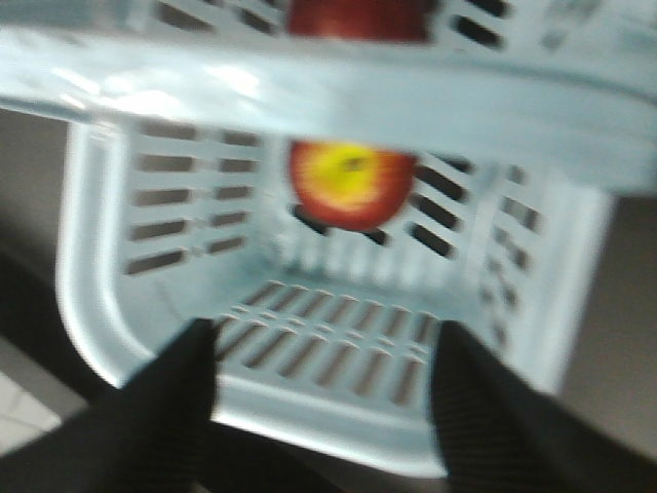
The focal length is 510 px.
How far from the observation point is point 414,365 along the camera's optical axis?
0.24 metres

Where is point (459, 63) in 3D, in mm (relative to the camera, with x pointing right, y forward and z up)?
(25, 100, 33)

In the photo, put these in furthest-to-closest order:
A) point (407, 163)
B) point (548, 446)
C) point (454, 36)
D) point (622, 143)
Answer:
point (454, 36), point (407, 163), point (622, 143), point (548, 446)

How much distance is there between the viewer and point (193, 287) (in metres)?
0.27

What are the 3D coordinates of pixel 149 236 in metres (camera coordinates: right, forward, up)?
(-0.086, 0.242, -0.002)

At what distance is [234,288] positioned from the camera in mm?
297

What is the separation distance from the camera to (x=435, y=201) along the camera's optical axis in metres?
0.31

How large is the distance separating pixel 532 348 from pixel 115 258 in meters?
0.18

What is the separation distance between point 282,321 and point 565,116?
0.20 metres

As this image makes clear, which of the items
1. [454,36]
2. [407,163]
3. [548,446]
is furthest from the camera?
[454,36]

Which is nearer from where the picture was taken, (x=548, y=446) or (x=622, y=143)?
(x=548, y=446)

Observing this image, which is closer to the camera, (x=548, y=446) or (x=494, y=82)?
(x=548, y=446)

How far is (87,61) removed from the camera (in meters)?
0.11

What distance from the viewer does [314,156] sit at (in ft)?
0.87

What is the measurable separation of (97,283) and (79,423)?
0.528 ft

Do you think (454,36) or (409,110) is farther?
(454,36)

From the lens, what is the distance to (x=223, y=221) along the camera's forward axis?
291 mm

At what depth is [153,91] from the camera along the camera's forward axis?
4.45 inches

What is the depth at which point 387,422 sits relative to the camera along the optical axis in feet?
0.66

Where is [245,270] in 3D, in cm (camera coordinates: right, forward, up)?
(-5.3, 31.4, -2.4)

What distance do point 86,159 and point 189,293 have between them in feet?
0.28

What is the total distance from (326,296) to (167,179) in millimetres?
121

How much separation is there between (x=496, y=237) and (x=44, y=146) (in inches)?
14.06
